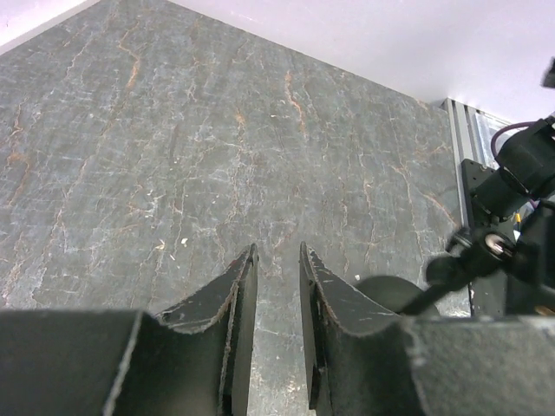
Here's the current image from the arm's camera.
The distance between the camera and the surface at (186, 268) comes out to 353 mm.
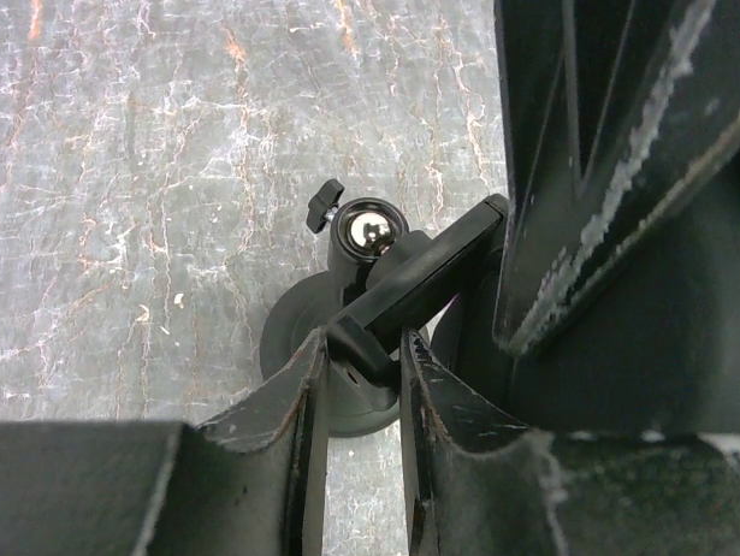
The distance between the camera and the surface at (439, 537) comes out to 73 mm.
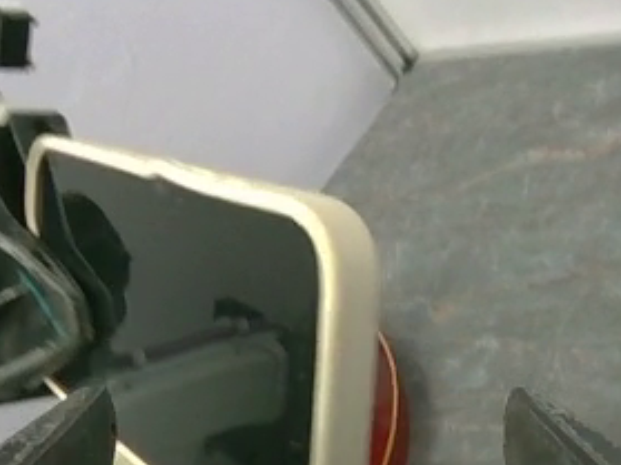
The distance between the camera and the surface at (544, 143) comes out to 666 mm.
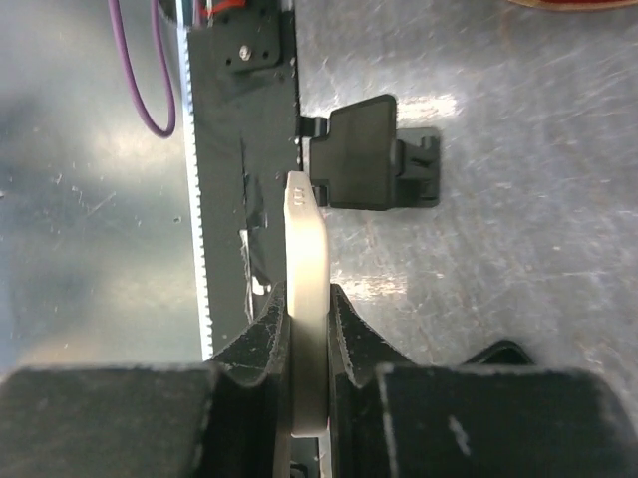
The distance between the camera and the surface at (591, 360) comes out to 321 mm.
